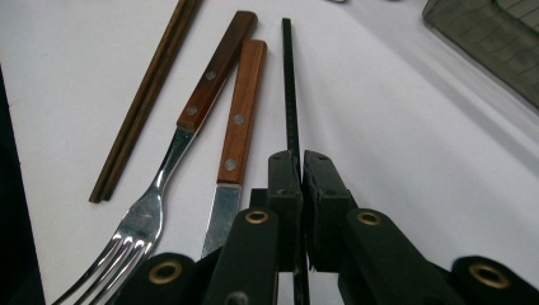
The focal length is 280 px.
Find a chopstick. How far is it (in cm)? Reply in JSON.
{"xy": [177, 28], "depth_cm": 20.0}
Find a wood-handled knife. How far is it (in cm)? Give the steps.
Position in the image: (234, 155)
Endpoints: (222, 146), (249, 152)
Apparent span = sqrt((249 - 222)^2 + (152 - 146)^2) = 28 px
Actual span ≈ 1.4 cm
Distance from the camera = focal length * actual span / apparent span = 280 * 1.4 / 28 = 14.0 cm
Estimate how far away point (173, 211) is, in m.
0.142
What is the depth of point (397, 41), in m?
0.178
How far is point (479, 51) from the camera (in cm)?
15.9
